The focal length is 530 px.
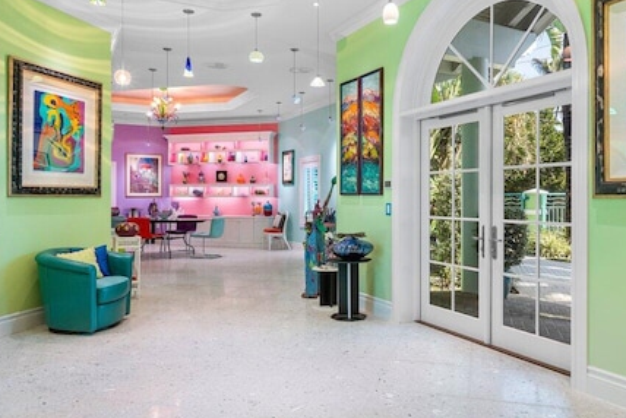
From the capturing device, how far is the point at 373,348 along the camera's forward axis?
4525mm

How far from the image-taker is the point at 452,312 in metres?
5.01

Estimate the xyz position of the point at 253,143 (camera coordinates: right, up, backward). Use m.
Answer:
(-1.54, 1.71, -14.04)

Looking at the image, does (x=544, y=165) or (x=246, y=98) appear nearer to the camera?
(x=544, y=165)

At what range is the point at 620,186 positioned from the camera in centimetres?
315

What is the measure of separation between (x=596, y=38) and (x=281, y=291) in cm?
506

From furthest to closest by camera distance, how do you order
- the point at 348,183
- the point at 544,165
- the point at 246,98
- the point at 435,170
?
the point at 246,98 → the point at 348,183 → the point at 435,170 → the point at 544,165

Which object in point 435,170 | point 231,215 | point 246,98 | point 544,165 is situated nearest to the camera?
point 544,165

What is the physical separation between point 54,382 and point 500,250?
11.7 ft

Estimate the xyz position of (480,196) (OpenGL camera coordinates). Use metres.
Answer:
(1.48, 0.11, -4.61)

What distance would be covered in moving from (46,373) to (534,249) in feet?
12.6

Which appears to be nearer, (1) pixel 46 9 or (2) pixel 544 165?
(2) pixel 544 165

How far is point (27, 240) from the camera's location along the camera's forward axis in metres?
5.44

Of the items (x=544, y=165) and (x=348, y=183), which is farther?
(x=348, y=183)

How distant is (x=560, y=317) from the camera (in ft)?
13.1

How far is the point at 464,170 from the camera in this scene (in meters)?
4.86

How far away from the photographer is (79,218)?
604 cm

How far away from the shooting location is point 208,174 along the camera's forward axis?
1427cm

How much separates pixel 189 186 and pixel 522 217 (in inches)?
441

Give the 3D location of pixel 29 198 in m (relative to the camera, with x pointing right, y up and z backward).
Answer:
(-2.82, 0.11, -5.46)

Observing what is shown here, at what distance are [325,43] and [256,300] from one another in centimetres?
348

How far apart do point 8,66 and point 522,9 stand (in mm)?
4628

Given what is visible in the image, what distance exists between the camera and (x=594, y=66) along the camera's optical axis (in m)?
3.34
